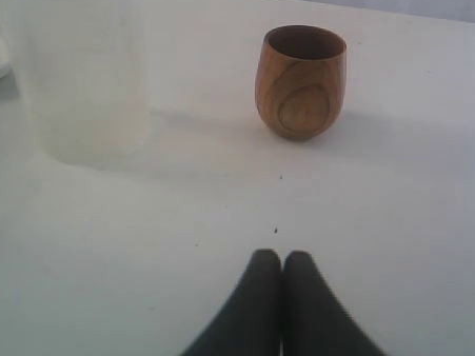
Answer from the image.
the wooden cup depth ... 38.8 cm
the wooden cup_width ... 7.1 cm
